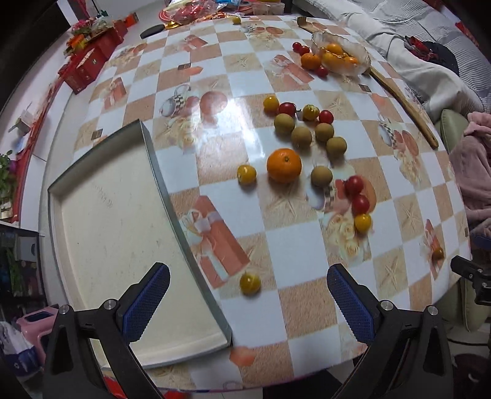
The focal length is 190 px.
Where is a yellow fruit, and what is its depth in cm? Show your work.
Position in the image: (246, 172)
Endpoints: (246, 164), (246, 184)
Size in the image = 184 - 164 = 20 px
Real size ≈ 2.2 cm
Depth = focal length · real size / size in the image = 190 · 2.2 / 20 = 20.9 cm
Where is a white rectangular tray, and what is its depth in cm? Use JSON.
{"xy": [113, 219], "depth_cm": 20.5}
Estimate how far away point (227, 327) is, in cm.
17.5
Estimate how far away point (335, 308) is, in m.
0.187
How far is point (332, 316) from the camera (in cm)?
18.5
